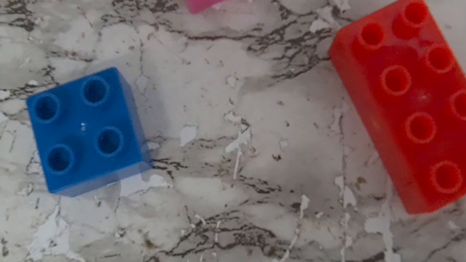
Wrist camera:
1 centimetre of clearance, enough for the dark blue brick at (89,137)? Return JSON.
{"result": false}
